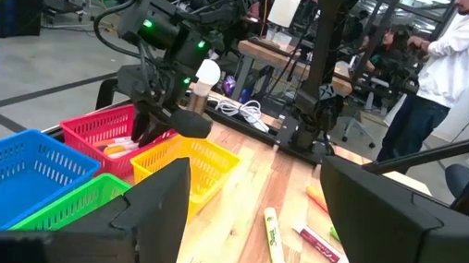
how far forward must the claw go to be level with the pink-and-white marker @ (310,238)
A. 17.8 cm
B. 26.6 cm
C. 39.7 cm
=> B.
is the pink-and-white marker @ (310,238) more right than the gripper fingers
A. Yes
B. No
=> A.
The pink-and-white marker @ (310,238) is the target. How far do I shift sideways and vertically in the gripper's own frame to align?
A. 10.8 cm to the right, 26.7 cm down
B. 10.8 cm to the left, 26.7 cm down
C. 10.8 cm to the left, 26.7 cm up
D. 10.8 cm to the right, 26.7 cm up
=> A.
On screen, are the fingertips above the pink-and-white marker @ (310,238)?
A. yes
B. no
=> A.
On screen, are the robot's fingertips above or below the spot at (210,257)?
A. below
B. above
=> B.
